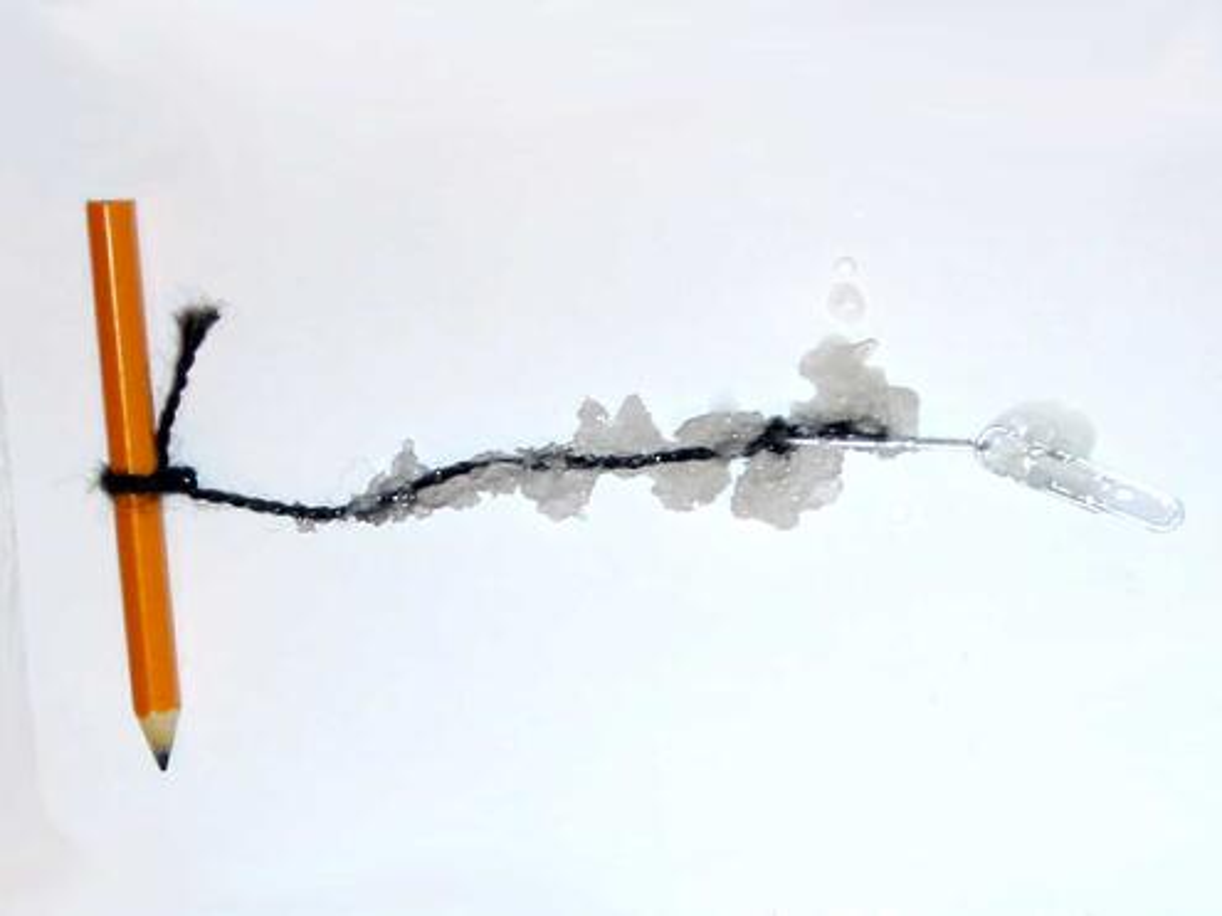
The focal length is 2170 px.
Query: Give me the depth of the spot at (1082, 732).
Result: 13.0 in.
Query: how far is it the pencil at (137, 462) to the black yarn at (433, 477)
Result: 1.8 in.
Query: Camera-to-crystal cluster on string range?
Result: 13.1 in.
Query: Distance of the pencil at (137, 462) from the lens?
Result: 13.2 in.
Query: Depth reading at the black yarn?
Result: 13.2 in.
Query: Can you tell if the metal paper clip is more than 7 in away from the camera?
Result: Yes.
